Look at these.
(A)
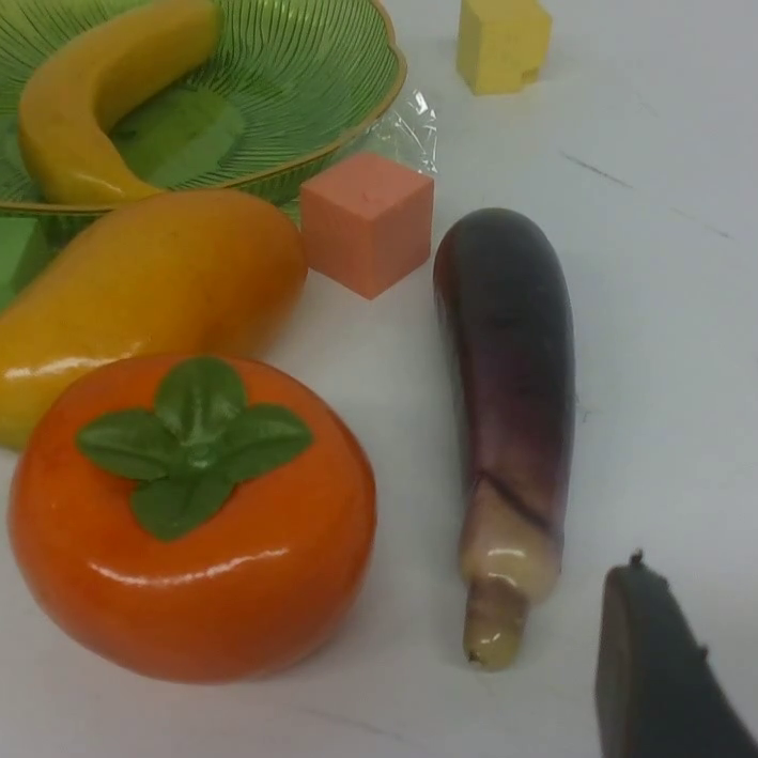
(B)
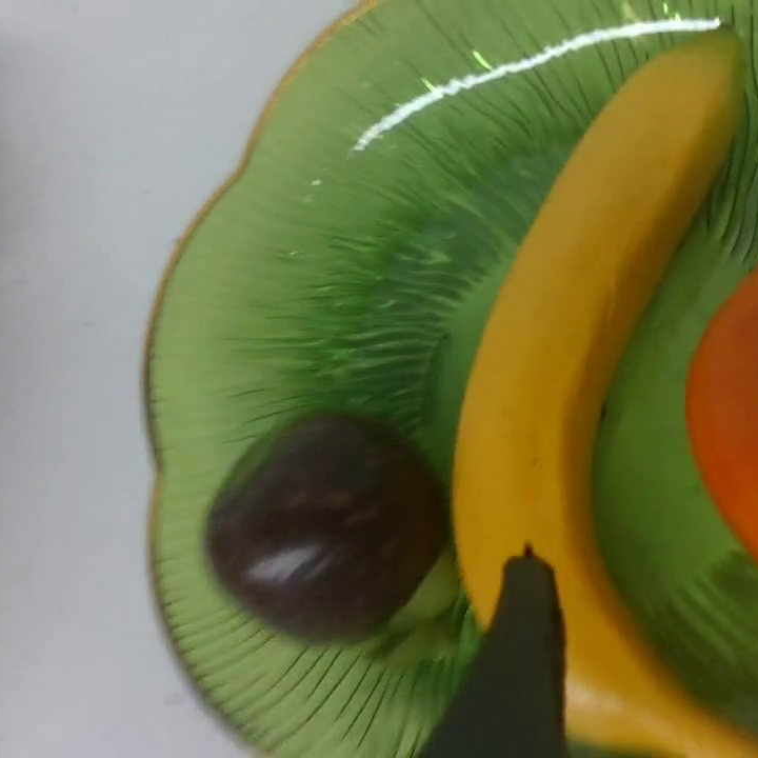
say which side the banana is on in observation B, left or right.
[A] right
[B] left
[A] right
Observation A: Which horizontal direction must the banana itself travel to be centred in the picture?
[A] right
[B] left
[A] right
